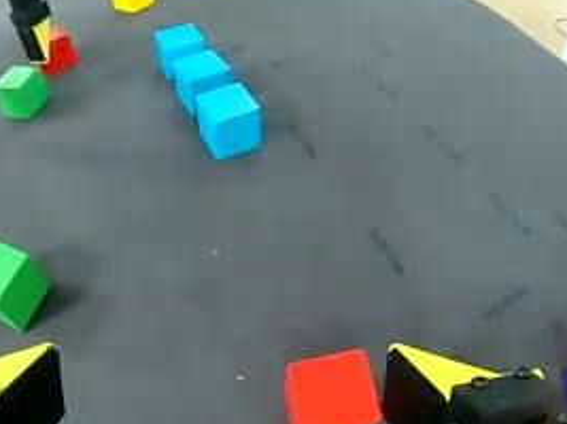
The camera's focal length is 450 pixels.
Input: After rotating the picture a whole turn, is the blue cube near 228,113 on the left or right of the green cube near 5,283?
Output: Right.
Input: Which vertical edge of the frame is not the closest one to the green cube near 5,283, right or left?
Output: Right.
